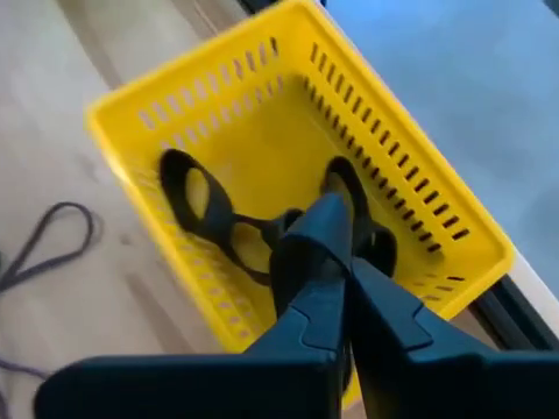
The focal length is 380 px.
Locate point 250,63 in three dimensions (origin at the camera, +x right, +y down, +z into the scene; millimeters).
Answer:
(-13, -71, 185)

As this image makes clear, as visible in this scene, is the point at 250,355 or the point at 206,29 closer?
the point at 250,355

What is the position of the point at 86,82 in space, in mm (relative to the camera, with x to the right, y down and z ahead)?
(-111, -74, 229)

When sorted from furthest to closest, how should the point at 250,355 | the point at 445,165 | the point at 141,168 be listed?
the point at 141,168 > the point at 445,165 > the point at 250,355

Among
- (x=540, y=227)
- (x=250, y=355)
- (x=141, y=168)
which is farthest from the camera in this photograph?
(x=540, y=227)

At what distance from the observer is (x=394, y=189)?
189 mm

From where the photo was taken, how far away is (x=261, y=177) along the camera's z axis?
0.208 meters

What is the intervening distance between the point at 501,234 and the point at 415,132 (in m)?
0.054

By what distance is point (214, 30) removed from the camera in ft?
0.777

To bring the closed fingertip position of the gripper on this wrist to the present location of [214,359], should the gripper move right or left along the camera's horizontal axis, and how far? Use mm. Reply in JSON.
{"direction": "left", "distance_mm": 27}

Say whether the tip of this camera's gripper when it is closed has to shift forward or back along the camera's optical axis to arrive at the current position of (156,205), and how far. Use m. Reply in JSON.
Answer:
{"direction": "forward", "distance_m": 0.049}

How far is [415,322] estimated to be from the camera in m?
0.066

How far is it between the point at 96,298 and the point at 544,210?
84.1 cm

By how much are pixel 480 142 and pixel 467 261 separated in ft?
2.404

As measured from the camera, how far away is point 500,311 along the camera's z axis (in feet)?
0.577

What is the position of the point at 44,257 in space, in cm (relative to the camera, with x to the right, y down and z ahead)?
(-11.9, 2.5, 20.3)

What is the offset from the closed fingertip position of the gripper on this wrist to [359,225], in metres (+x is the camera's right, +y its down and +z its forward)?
(0.016, -0.011, 0.065)

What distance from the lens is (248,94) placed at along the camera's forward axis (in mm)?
201

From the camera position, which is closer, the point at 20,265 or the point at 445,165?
the point at 445,165

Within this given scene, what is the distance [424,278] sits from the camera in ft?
0.590

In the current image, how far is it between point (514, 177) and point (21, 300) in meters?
0.845

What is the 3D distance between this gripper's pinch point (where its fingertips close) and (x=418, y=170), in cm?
8.2

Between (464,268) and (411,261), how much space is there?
0.117 ft

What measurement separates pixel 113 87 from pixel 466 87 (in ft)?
2.650

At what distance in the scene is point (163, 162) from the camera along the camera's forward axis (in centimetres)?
18.3

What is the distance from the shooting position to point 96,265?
201 mm

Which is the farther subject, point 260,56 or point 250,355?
point 260,56
